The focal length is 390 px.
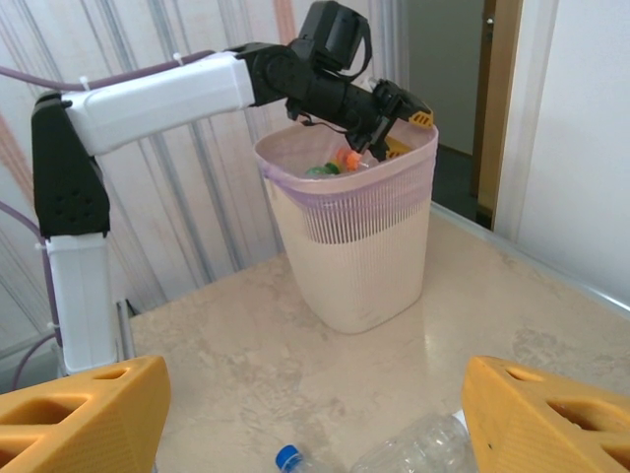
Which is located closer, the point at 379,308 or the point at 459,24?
the point at 379,308

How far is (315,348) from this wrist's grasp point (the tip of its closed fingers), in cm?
57.3

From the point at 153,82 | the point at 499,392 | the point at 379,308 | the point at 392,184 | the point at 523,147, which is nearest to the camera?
the point at 499,392

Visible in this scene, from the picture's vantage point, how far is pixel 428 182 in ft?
1.829

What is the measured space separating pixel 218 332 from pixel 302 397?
218 mm

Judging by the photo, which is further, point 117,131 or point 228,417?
point 228,417

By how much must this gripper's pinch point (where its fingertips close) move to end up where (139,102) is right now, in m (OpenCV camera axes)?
(-0.166, -0.159, 0.274)

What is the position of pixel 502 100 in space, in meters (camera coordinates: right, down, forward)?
(0.378, -0.266, 0.766)

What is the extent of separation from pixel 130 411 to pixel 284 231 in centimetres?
55.4

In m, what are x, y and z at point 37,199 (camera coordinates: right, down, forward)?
(-0.259, -0.033, 0.363)

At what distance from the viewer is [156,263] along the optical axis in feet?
2.720

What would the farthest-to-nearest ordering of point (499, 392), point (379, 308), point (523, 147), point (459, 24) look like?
point (459, 24) → point (523, 147) → point (379, 308) → point (499, 392)

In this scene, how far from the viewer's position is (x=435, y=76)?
2751 mm

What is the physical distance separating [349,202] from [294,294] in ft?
1.071

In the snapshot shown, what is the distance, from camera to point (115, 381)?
0.076 metres

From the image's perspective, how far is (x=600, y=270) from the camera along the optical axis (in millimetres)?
716

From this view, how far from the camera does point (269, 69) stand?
0.404 m

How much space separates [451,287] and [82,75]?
730mm

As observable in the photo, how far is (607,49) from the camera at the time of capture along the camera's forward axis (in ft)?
1.898

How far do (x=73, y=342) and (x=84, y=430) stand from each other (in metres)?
0.461

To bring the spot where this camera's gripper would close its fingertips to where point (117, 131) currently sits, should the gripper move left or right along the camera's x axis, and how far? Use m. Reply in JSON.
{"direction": "left", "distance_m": 0.188}

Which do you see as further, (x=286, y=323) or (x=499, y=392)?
(x=286, y=323)

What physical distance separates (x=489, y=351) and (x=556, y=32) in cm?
53.1

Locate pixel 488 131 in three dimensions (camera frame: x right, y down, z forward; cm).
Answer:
(37.5, -21.8, 82.2)

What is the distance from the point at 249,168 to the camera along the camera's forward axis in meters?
0.838

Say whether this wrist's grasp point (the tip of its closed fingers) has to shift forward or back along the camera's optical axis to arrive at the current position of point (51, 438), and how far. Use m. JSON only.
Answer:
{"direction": "back", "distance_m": 0.036}

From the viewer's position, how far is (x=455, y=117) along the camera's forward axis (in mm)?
2744
